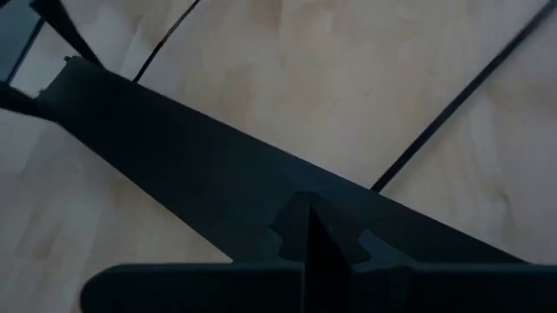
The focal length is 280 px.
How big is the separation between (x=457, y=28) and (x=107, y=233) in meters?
0.259

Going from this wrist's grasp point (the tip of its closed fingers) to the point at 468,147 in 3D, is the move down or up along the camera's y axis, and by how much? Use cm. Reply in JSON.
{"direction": "up", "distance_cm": 2.4}

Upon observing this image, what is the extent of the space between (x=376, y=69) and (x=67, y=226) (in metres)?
0.247

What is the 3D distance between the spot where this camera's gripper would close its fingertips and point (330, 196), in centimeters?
1.7

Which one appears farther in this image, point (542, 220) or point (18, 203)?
point (18, 203)

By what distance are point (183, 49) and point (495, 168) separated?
0.240 metres

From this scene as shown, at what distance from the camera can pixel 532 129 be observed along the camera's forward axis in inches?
5.02

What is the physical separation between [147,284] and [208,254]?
138 millimetres

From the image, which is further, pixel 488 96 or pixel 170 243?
pixel 170 243

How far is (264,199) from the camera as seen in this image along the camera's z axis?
130 millimetres

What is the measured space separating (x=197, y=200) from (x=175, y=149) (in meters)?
0.037

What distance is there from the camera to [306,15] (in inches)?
8.21

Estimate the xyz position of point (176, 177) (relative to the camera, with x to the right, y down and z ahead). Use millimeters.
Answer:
(-55, 11, 150)

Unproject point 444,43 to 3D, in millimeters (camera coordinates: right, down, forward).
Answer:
(93, -65, 158)

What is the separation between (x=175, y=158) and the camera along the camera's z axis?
0.514ft

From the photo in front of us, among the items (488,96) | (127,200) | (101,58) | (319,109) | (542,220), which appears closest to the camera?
(542,220)

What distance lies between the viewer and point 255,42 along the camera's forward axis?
21.9 centimetres

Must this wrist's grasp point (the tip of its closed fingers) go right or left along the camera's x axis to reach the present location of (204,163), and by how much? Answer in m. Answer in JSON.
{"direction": "left", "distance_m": 0.050}

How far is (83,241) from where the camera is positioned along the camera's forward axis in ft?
0.658

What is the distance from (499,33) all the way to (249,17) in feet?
0.567

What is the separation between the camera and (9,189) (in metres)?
0.253

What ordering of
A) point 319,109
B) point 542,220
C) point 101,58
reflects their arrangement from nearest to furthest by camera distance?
point 542,220 → point 319,109 → point 101,58

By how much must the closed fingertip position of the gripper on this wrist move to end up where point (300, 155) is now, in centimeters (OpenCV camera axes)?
(0.2, -2.0, 5.8)

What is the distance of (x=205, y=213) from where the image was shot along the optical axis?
0.446ft

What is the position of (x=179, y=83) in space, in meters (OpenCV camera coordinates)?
(-0.082, -0.062, 0.231)

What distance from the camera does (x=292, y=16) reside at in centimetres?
21.4

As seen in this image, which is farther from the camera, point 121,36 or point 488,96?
point 121,36
